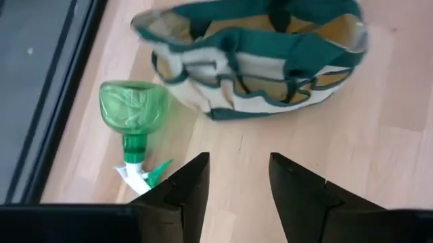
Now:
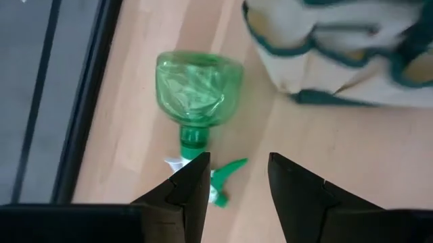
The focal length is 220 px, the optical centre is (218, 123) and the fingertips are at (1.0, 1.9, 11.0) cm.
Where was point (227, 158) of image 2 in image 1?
[162, 161]
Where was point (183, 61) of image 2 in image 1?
[118, 86]
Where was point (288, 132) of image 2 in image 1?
[208, 140]
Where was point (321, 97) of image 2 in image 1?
[226, 113]
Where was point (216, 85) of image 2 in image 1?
[144, 102]
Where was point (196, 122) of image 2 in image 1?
[133, 130]
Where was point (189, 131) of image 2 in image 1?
[128, 140]
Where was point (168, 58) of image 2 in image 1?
[107, 83]
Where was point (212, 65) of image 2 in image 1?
[140, 89]
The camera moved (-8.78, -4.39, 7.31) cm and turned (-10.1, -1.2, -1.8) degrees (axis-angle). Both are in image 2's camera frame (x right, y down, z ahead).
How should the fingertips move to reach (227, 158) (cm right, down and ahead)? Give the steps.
Same point in image 1: (162, 161)
Lens distortion: small
With the camera's turn undone = (162, 161) rotated by (10.1, 1.2, 1.8) degrees = (167, 120)
Parallax in x = 167 - 227 = -60 px
Pixels from centre = 167 - 218 = -51 px
Depth = (focal length * move right - pixels from centre * move ahead) / parallax = (220 * (-8.78) - (-51) * 7.31) / (-60) = (-1931.6 - (-372.81)) / (-60) = -1558.79 / (-60) = 26.0 cm
Right of the camera = (x - centre x) * depth / focal length = (227 - 218) * 26.0 / 220 = 1.1 cm
Down from the camera = (y - centre y) * depth / focal length = (158 - 123) * 26.0 / 220 = 4.1 cm
Offset = (right, down, depth) - fingertips = (1.1, 4.1, 26.0) - (1.0, 1.9, 11.0) = (0.1, 2.2, 15.0) cm
Between the fingers? no
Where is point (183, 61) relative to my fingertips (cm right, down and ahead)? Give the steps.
Same point in image 1: (118, 86)
Lens distortion: small
With the camera's turn undone = (118, 86) rotated by (10.1, 1.2, 1.8) degrees = (121, 42)
Parallax in x = 121 - 183 = -62 px
Pixels from centre = 121 - 218 = -97 px
Depth = (focal length * move right - pixels from centre * move ahead) / parallax = (220 * (-8.78) - (-97) * 7.31) / (-62) = (-1931.6 - (-709.07)) / (-62) = -1222.53 / (-62) = 19.7 cm
Right of the camera = (x - centre x) * depth / focal length = (183 - 218) * 19.7 / 220 = -3.1 cm
Down from the camera = (y - centre y) * depth / focal length = (61 - 123) * 19.7 / 220 = -5.6 cm
Offset = (right, down, depth) - fingertips = (-3.1, -5.6, 19.7) - (1.0, 1.9, 11.0) = (-4.1, -7.5, 8.7) cm
Between the fingers? no
